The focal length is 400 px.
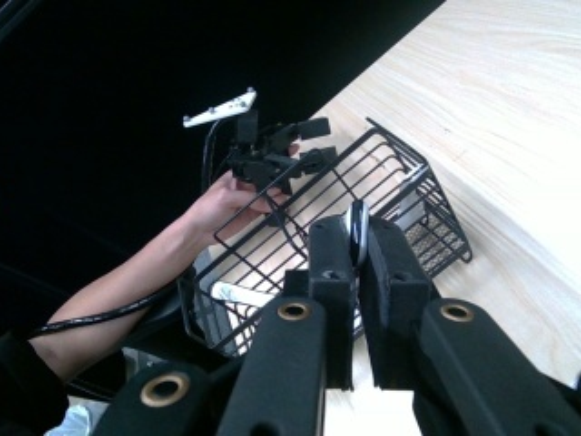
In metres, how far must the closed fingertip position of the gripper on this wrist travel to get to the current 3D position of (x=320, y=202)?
0.395

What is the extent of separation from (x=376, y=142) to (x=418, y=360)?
46.6cm

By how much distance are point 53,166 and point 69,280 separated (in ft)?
1.203

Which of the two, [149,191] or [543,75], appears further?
[149,191]

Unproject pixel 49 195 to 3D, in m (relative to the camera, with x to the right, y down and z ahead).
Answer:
(-0.737, -0.070, 1.247)

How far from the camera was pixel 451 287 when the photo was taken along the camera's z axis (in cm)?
34.2

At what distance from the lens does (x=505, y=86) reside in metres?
0.435

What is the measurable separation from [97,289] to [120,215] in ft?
3.052

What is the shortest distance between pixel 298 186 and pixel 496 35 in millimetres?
321

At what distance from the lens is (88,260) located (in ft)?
4.503

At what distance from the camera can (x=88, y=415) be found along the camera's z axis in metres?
1.173

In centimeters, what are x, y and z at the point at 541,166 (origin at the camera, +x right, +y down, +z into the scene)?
(23.5, -4.8, 35.4)

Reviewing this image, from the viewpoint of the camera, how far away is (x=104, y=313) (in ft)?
1.598

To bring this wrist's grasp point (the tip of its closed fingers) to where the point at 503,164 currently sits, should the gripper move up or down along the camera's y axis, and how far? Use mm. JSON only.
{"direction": "up", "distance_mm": 60}

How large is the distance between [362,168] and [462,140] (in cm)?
12.4

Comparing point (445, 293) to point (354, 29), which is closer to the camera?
point (445, 293)

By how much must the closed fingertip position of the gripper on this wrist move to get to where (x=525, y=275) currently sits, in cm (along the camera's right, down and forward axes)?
(17.6, 4.0, 19.8)

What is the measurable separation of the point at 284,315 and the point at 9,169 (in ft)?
4.501

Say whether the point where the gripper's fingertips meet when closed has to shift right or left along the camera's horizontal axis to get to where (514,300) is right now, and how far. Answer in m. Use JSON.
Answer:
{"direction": "right", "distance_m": 0.164}

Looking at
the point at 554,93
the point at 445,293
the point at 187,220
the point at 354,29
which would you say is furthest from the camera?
the point at 354,29

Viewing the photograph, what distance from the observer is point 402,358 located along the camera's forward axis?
0.249ft

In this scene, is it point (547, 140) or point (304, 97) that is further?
point (304, 97)

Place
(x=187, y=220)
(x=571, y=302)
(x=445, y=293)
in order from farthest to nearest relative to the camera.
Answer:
(x=187, y=220)
(x=445, y=293)
(x=571, y=302)

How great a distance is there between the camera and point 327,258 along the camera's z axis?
85mm

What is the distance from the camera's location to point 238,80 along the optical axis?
1.171 meters

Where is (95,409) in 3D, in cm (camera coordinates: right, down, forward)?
(-56.8, 55.9, 117.6)

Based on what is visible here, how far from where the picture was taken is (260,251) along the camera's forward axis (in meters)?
0.520
